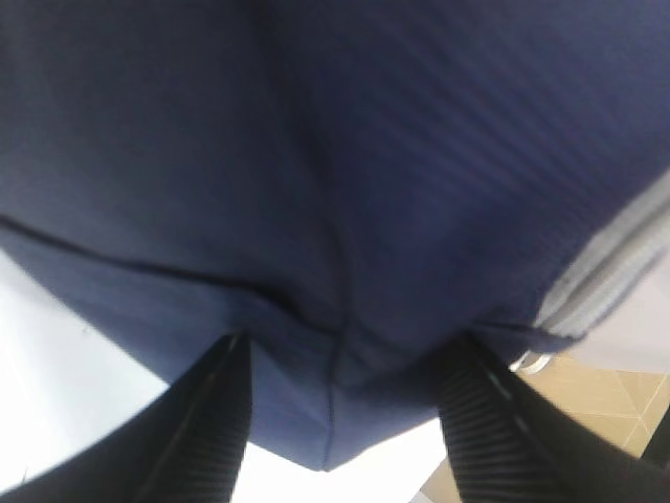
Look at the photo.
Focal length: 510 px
From where this photo was taken, how far away is the point at (x=79, y=439) in centimeters? Tell me briefly. The distance from the camera to the point at (x=79, y=439) is 24.1 centimeters.
Let me know the depth of the point at (x=31, y=339). In centimeters, please. Tell me briefly. Relative to the camera, the point at (x=31, y=339) sits at a depth of 23.8 centimeters.
Looking at this photo, what's the depth of the point at (x=94, y=345) in centimeters? Tell me briefly. The z-distance from the camera to the point at (x=94, y=345) is 24.9 centimeters.
Is the gap between the camera and the point at (x=248, y=402) smaller than 7 centimeters? (yes/no) No
What distance is there between the point at (x=124, y=442) and the point at (x=79, y=439) in centimeters? Tell me briefly. The straight-line distance between the point at (x=124, y=442) and the point at (x=79, y=439) is 19.9 centimeters.
